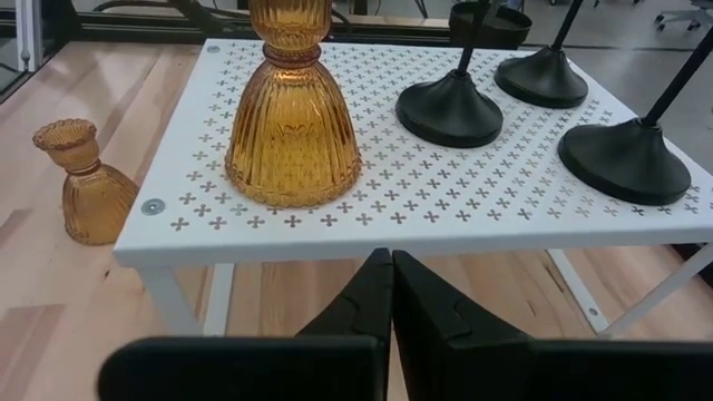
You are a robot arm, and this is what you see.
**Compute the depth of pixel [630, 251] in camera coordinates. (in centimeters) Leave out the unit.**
34.7

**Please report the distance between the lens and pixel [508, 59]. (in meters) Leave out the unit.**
0.288

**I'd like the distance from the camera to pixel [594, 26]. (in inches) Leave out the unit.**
132.5

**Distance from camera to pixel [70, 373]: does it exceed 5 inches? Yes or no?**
yes

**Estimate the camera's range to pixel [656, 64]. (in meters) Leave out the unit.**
2.831

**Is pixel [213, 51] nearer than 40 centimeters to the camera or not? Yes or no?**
yes

